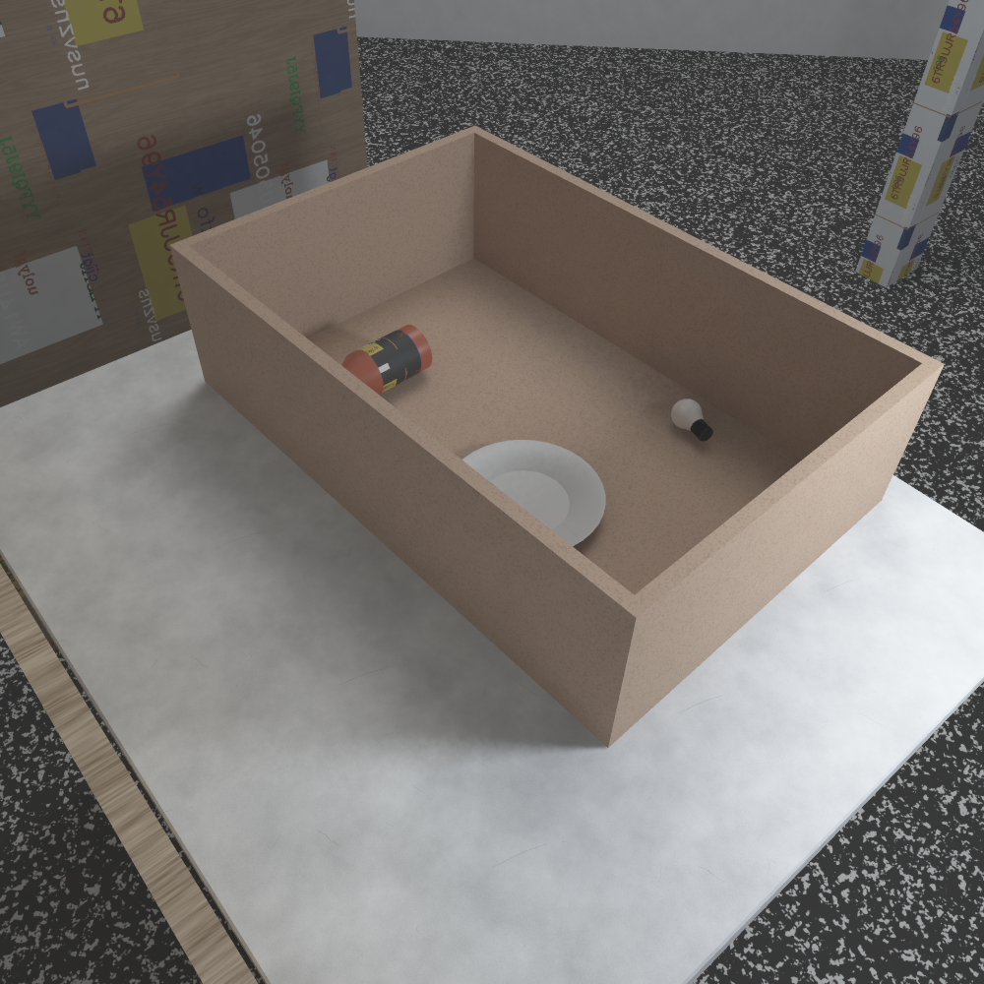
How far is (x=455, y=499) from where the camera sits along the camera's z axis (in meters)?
0.72

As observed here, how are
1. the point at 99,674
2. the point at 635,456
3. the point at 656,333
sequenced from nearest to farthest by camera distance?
the point at 99,674 < the point at 635,456 < the point at 656,333

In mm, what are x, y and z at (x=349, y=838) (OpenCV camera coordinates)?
(-103, 251, 678)

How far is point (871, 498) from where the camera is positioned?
2.916ft

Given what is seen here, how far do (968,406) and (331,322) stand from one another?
1.67m

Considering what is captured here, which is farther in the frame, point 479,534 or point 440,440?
point 440,440

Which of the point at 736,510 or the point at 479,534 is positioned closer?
the point at 479,534

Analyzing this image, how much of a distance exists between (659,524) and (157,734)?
478 mm

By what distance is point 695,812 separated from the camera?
0.70 metres

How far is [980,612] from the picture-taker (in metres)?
0.83

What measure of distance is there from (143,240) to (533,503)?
76.3cm

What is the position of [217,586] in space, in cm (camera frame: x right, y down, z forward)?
(-24.4, 8.5, 83.5)

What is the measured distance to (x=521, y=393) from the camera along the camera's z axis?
102.4 centimetres

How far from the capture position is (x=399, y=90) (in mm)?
3299

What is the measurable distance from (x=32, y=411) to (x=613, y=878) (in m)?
0.75

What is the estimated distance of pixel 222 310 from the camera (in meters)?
0.89

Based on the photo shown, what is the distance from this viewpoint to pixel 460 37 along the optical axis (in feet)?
11.85
